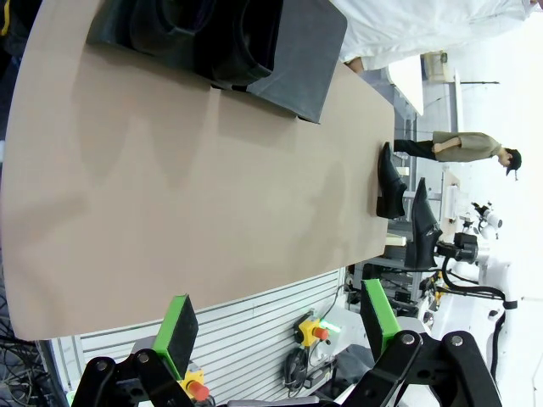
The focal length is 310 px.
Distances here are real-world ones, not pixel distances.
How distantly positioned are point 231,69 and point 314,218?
47.4cm

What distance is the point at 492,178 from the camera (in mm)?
3329

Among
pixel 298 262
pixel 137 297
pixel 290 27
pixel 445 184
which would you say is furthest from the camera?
pixel 445 184

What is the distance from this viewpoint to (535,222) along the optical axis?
2861 mm

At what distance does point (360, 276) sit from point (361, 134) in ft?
7.922

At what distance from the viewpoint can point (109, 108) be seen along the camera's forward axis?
0.358 metres

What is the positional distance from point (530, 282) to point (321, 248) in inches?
150.05

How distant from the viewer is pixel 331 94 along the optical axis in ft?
2.516

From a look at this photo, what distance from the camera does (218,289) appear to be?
0.539 meters

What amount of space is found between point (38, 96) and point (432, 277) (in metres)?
3.216

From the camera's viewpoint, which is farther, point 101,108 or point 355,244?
point 355,244

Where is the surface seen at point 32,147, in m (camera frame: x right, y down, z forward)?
(-0.288, -0.074, 0.286)

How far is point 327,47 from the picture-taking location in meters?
0.555

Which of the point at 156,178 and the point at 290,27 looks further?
the point at 290,27

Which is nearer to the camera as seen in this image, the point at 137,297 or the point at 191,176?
the point at 137,297

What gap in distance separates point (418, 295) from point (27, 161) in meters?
2.979

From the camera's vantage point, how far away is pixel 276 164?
0.628 m

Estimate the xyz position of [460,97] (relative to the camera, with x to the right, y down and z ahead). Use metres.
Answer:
(2.419, -1.424, 3.274)

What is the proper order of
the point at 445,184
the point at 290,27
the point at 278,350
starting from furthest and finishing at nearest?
the point at 445,184 > the point at 278,350 > the point at 290,27

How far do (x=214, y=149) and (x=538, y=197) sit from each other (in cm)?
419.5

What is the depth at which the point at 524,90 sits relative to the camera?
9.641ft

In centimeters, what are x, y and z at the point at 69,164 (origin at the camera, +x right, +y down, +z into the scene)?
(-25.4, -5.5, 32.7)

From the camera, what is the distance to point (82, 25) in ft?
0.988
